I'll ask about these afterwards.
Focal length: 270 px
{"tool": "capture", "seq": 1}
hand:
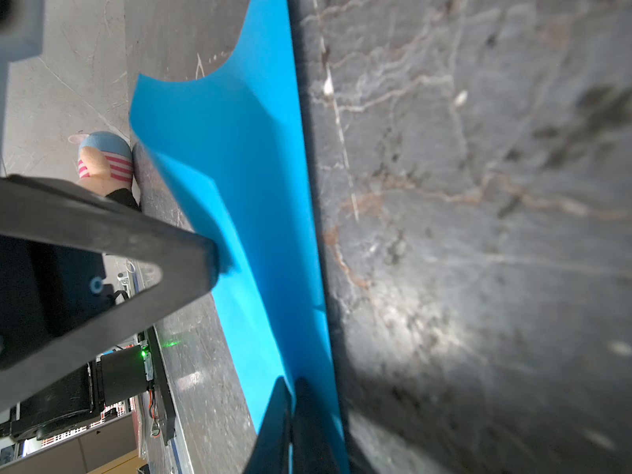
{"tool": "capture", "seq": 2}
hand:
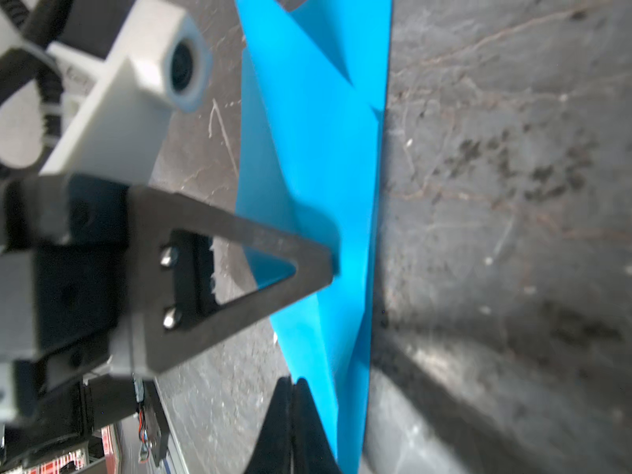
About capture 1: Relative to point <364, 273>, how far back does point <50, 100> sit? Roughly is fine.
323 mm behind.
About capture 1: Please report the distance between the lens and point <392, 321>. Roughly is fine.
I'd estimate 65 mm.
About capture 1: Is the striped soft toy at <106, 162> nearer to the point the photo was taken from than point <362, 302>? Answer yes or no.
no
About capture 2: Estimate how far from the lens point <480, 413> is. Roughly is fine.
Point <480, 413> sits about 82 mm away.
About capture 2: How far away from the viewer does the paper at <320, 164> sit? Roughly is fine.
About 112 mm from the camera.
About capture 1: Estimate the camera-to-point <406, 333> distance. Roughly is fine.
Maybe 63 mm.
